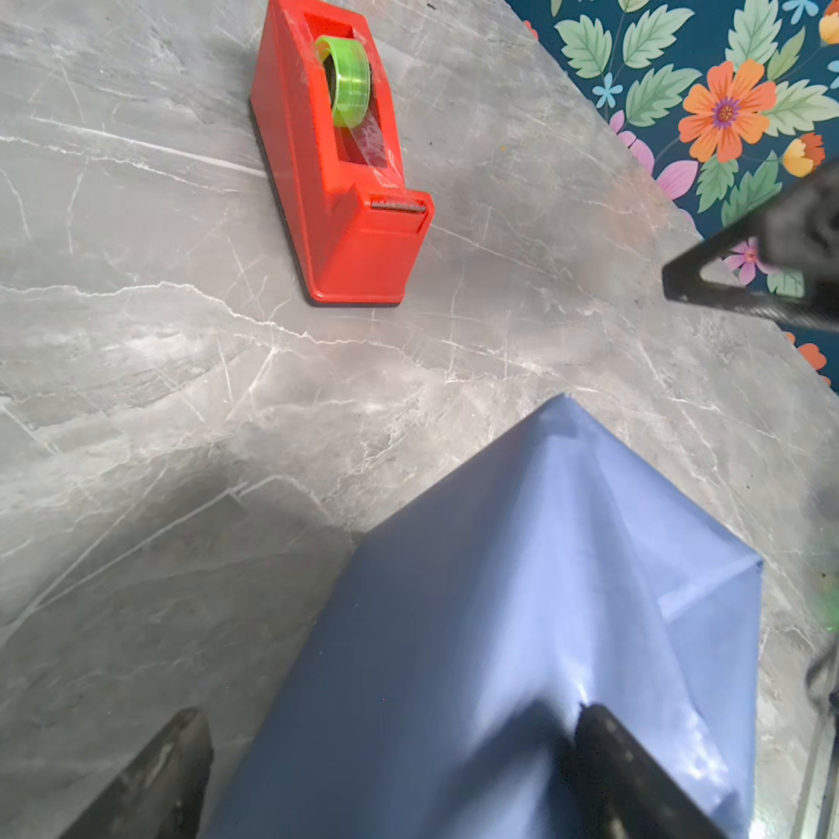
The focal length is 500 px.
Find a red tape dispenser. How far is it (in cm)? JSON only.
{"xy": [321, 100], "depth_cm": 25.7}
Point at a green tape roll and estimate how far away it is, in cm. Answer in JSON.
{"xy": [341, 53], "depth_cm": 25.9}
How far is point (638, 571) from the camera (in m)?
0.118
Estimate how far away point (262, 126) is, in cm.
30.6
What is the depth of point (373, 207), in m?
0.237
